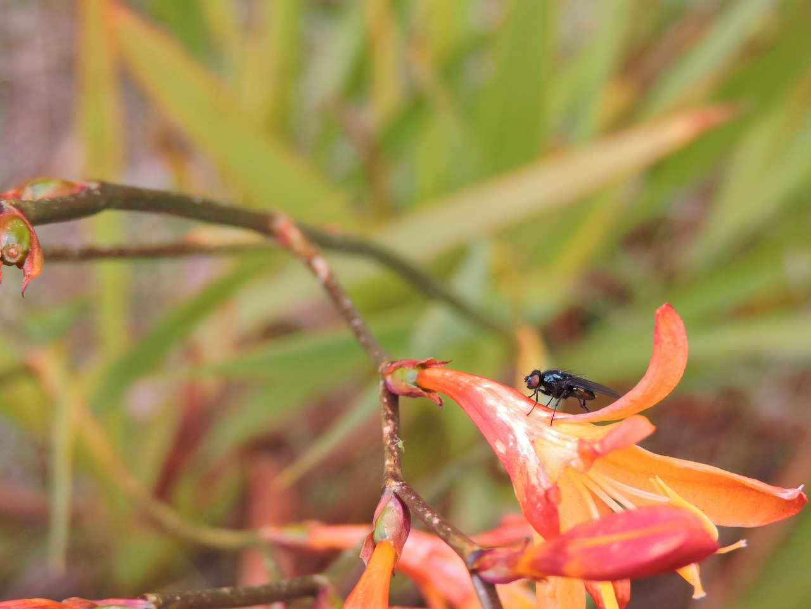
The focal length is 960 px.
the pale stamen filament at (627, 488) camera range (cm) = 6.9
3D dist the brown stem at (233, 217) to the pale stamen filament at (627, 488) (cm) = 4.2
